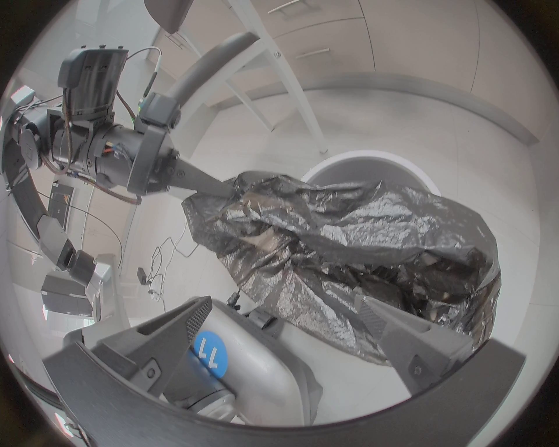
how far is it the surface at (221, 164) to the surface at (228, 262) approximately 80.0 centimetres
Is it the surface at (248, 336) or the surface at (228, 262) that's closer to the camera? the surface at (228, 262)
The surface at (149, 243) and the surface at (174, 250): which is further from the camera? the surface at (149, 243)
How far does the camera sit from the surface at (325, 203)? approximately 12.5 centimetres
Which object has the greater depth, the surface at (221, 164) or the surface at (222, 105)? the surface at (222, 105)
